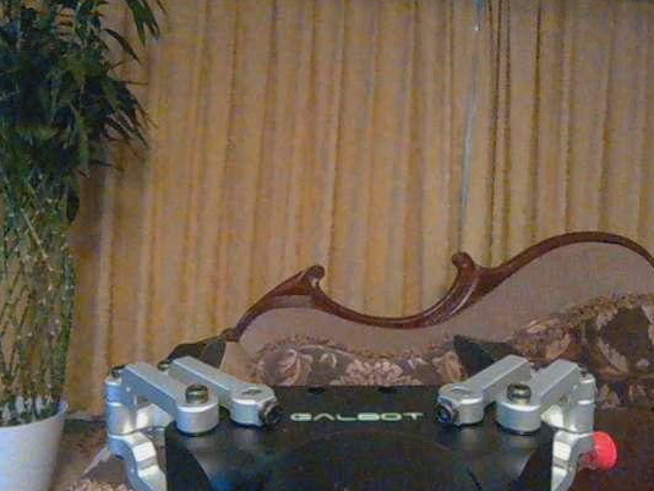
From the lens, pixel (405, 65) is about 231.2 centimeters away.
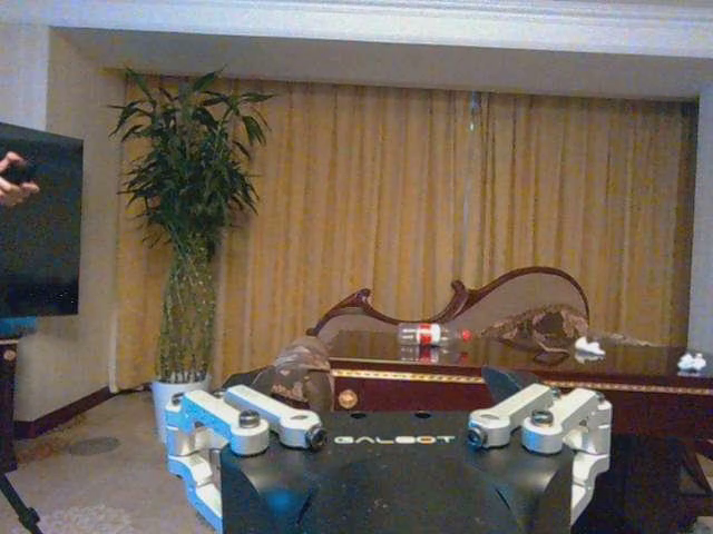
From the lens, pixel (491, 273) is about 315.2 centimeters away.
